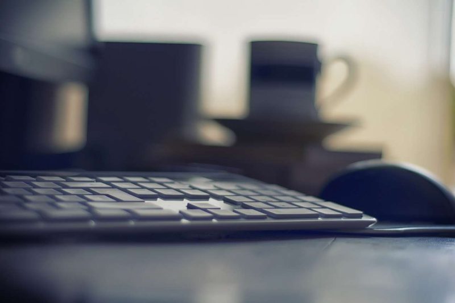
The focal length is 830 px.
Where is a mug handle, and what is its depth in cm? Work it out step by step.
Position in the image: (343, 84)
Endpoints: (319, 108), (351, 57)
Size in pixels = √((351 − 319)² + (108 − 57)²) = 60 px
Physical size ≈ 6.4 cm
Depth = focal length × physical size / size in pixels = 830 × 6.4 / 60 = 88.5 cm
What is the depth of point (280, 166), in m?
0.766
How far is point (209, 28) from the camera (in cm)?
103.5
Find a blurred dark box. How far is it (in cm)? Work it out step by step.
Position in the image: (141, 100)
Endpoints: (90, 167), (183, 44)
Size in pixels = √((183 − 90)² + (167 − 44)²) = 154 px
Physical size ≈ 16.0 cm
Depth = focal length × physical size / size in pixels = 830 × 16.0 / 154 = 86.2 cm
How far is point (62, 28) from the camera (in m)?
0.760
